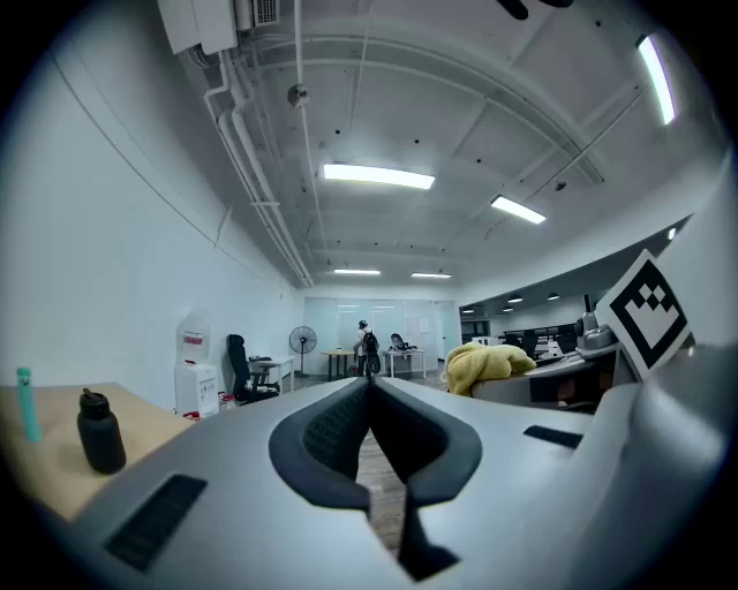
Operator: Okay, how far behind the spot at pixel (437, 193) does the spot at pixel (535, 323) sit? In cm, please.
Robot: 77
Operator: What depth would a depth sensor at the camera report for the spot at pixel (277, 241)? In cm, please.
Robot: 319
Operator: From this vantage point, how far off is the spot at pixel (464, 294)? In cm, please.
Robot: 617
Operator: What's the distance from my viewpoint to the spot at pixel (462, 152)? In cm, please.
Robot: 248
Operator: how far the spot at pixel (436, 211) from the spot at pixel (535, 323)
In cm, please.
Robot: 453
Operator: 600 cm: is the spot at pixel (436, 211) farther than that from the camera? Write 1 for yes and 0 for no.
Robot: 0
